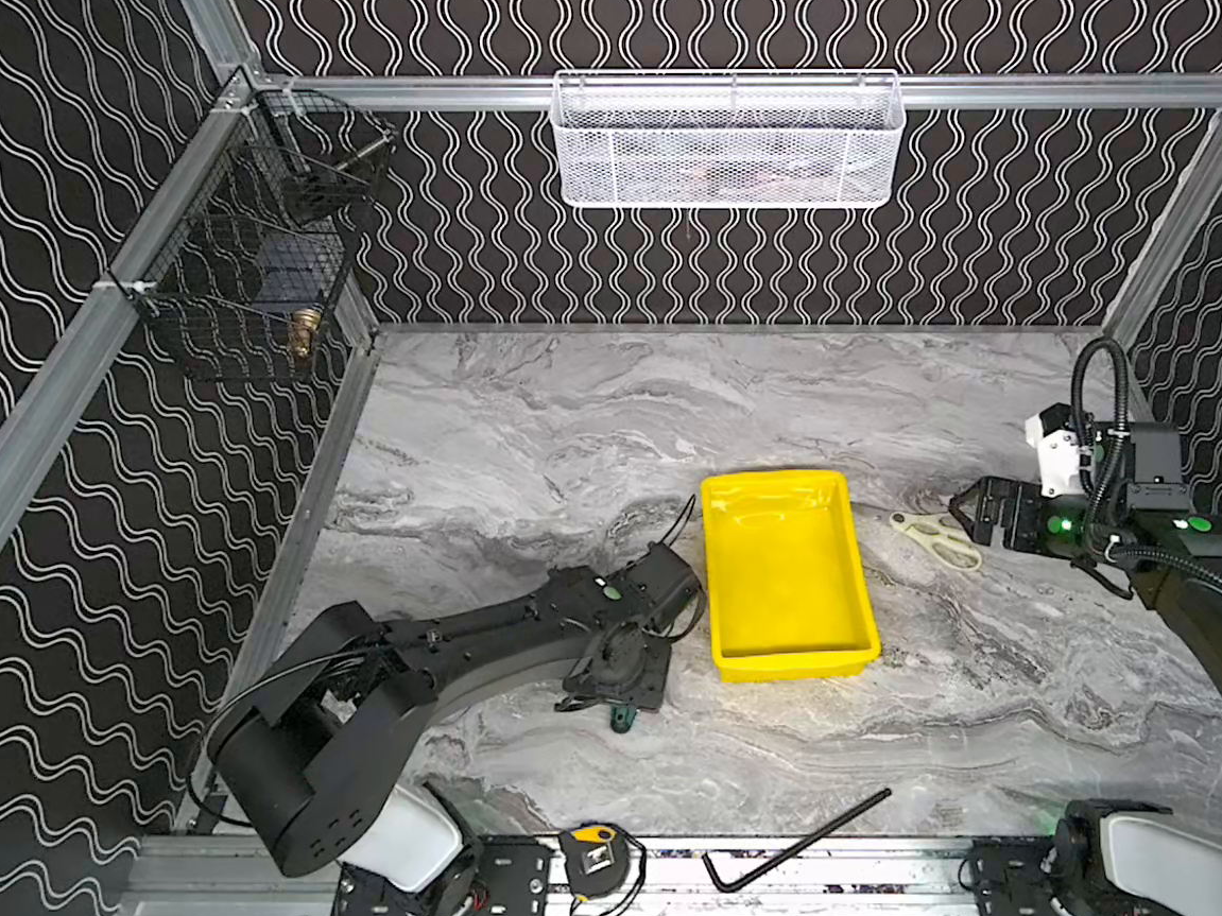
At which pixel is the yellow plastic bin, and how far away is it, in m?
(789, 588), 0.940 m
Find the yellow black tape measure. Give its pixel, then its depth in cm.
(596, 853), 75.0 cm
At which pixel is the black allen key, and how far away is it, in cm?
(813, 835), 78.2 cm
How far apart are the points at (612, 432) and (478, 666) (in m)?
0.613
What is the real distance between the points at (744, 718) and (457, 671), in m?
0.458
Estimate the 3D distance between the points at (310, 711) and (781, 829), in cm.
50.6
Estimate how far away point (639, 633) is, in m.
0.662
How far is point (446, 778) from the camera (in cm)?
82.3
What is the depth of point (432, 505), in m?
1.044
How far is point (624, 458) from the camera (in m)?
1.079
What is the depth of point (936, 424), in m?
1.122
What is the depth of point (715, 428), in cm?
111.4
